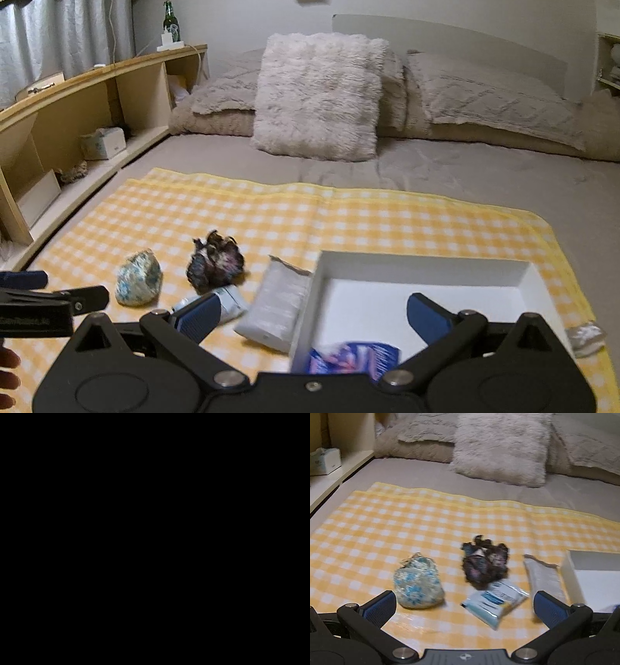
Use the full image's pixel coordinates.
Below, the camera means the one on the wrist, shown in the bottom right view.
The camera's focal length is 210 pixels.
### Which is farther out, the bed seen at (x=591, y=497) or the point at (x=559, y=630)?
I'd go with the bed seen at (x=591, y=497).

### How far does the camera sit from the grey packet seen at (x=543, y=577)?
Close to 34.9 centimetres.

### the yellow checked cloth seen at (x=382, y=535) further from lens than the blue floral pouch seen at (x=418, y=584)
Yes.

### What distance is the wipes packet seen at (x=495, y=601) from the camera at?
32.0 centimetres or so.

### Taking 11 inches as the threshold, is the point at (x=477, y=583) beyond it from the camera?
Yes.

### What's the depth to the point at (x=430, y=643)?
Depth: 25.6 centimetres.

